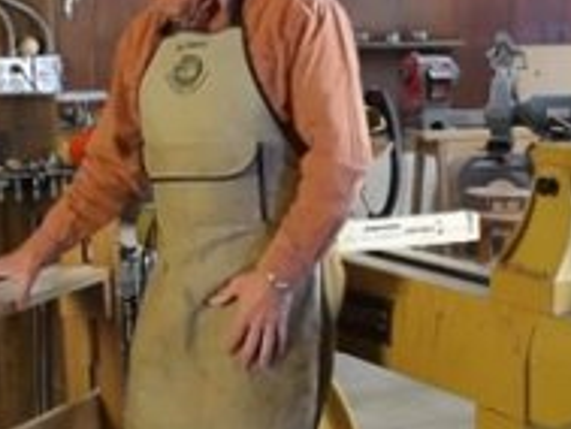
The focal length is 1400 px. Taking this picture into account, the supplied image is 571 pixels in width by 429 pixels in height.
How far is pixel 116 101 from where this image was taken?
2.64 m

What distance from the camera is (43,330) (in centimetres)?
376

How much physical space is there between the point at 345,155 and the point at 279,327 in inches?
12.3

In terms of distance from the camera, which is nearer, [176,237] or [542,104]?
[176,237]

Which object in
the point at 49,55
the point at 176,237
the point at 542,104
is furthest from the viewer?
the point at 542,104

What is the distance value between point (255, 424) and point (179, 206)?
0.40m

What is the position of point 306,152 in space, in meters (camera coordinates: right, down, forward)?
(0.04, -0.10, 2.39)

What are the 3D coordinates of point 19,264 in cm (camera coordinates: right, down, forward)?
(-50, 9, 262)

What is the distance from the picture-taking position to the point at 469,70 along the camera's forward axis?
9340mm

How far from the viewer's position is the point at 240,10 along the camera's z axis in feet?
7.95

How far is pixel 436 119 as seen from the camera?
7.58 m

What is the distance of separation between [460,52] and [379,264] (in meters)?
6.85

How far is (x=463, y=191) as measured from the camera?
683 cm

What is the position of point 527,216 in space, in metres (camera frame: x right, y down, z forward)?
(0.40, 0.00, 2.28)

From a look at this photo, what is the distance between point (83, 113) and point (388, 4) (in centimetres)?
270

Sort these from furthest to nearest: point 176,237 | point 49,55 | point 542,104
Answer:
point 542,104 → point 49,55 → point 176,237

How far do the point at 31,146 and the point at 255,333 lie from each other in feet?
5.30

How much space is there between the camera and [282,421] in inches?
96.3

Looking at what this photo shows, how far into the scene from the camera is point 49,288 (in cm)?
268

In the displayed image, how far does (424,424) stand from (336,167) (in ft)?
7.29

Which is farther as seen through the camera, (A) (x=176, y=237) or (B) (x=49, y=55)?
(B) (x=49, y=55)

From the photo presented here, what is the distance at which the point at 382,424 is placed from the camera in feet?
14.3

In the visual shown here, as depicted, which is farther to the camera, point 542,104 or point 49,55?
point 542,104
